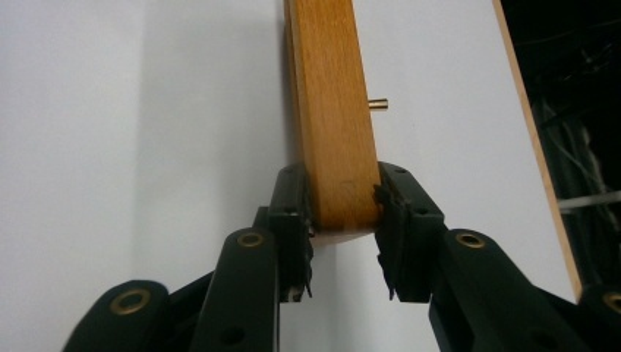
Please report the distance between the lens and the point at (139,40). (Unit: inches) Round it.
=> 7 in
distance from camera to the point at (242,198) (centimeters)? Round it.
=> 19 cm
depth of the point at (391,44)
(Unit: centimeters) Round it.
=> 29 cm
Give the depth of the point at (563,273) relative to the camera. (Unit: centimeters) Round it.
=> 32 cm
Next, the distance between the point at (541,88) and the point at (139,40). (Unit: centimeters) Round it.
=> 198 cm
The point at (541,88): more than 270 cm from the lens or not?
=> no
